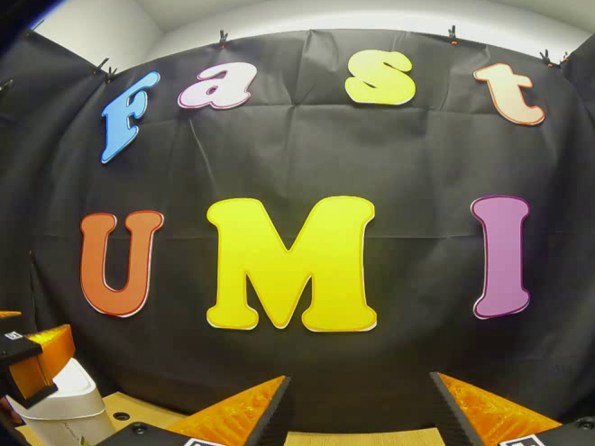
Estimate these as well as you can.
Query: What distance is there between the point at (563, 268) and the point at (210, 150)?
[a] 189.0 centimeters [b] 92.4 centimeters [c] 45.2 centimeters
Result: b
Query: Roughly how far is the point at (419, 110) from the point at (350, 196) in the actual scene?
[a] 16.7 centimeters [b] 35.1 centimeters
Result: b
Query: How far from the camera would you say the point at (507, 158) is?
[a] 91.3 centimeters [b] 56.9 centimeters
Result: b
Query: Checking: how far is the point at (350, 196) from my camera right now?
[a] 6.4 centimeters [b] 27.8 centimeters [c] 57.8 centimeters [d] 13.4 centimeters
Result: c
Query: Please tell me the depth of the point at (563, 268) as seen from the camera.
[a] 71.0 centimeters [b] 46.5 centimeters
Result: b
